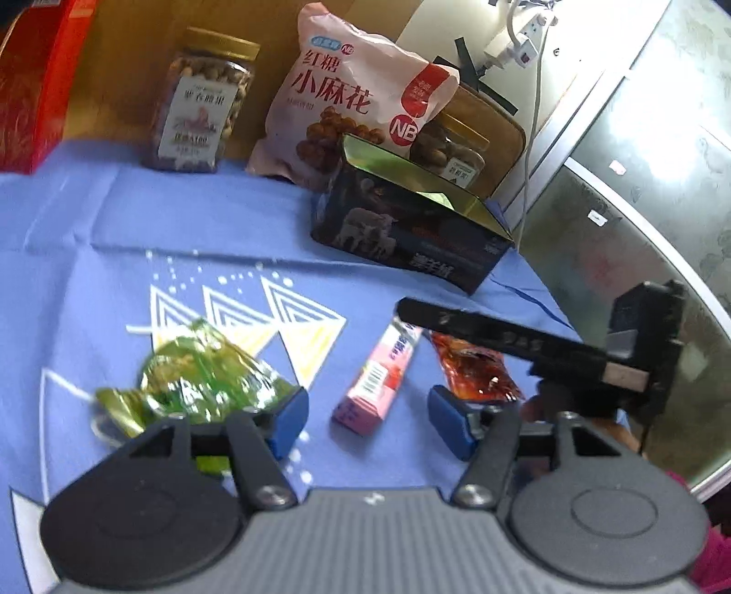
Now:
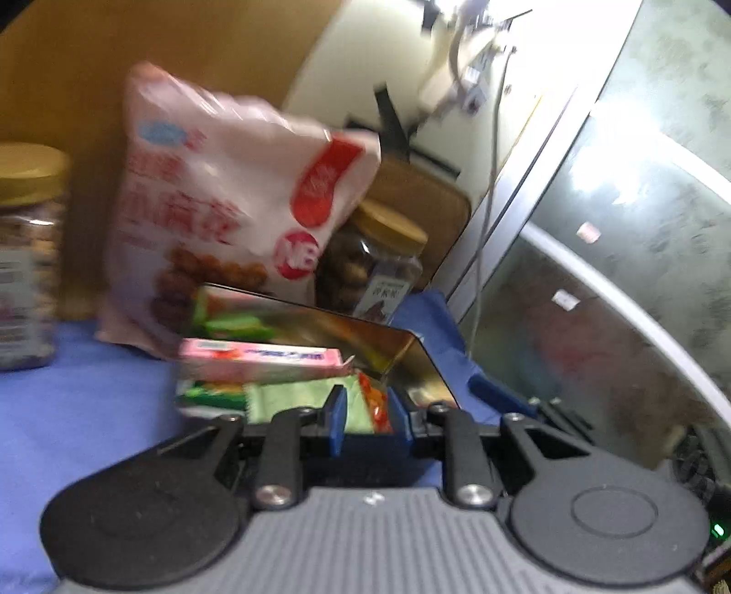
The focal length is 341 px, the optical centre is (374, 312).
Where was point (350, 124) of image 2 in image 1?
[438, 62]
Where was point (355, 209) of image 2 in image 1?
[441, 113]
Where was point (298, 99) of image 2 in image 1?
[403, 42]
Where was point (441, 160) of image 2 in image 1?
[502, 98]
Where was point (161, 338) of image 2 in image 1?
[300, 172]
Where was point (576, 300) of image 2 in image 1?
[606, 219]
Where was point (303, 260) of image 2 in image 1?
[407, 134]
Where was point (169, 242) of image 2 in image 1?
[324, 106]
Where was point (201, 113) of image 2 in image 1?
[352, 35]
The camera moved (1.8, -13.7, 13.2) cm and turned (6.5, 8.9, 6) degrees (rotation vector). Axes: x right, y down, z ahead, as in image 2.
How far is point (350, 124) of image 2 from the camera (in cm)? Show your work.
Same point in image 1: (438, 62)
Lens distortion: too large to triangulate
Depth: about 32.6 cm
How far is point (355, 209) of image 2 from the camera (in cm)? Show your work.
Same point in image 1: (441, 113)
Lens distortion: too large to triangulate
Depth: about 33.0 cm
